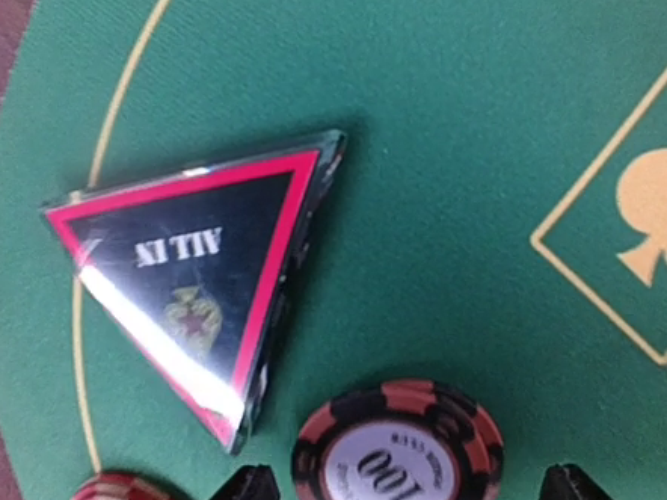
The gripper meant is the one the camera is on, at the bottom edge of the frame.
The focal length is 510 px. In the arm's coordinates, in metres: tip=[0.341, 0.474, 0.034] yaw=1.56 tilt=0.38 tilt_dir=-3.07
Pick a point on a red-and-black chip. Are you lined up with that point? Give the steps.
Red-and-black chip: at (396, 464)
Where the gripper would land: (408, 497)
Offset right in the picture ≈ -0.003 m
Offset up in the picture ≈ 0.008 m
Picture right, in the arm's axes = (cos(yaw), sin(yaw)) = (cos(1.56), sin(1.56)) = (0.011, 1.000)
Picture up, in the arm's axes = (-sin(yaw), cos(yaw)) = (-1.000, 0.011)
Move = offset right × picture right + offset up × picture up = -0.003 × (0.011, 1.000) + 0.008 × (-1.000, 0.011) = (-0.008, -0.003) m
Target = tip + move = (0.341, 0.474) + (-0.008, -0.003) = (0.333, 0.471) m
Distance to move = √((-0.008)² + (-0.003)²) = 0.009 m
Lined up (within 0.02 m)? 0.009 < 0.02, so yes
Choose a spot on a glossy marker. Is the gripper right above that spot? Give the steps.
Glossy marker: at (198, 280)
Where the gripper would land: (408, 497)
Offset right in the picture ≈ -0.038 m
Offset up in the picture ≈ 0.045 m
Picture right, in the arm's axes = (cos(yaw), sin(yaw)) = (cos(1.56), sin(1.56)) = (0.011, 1.000)
Picture up, in the arm's axes = (-sin(yaw), cos(yaw)) = (-1.000, 0.011)
Move = offset right × picture right + offset up × picture up = -0.038 × (0.011, 1.000) + 0.045 × (-1.000, 0.011) = (-0.045, -0.038) m
Target = tip + move = (0.341, 0.474) + (-0.045, -0.038) = (0.296, 0.436) m
Distance to move = √((-0.045)² + (-0.038)²) = 0.059 m
Lined up (within 0.02 m)? 0.059 ≥ 0.02, so no
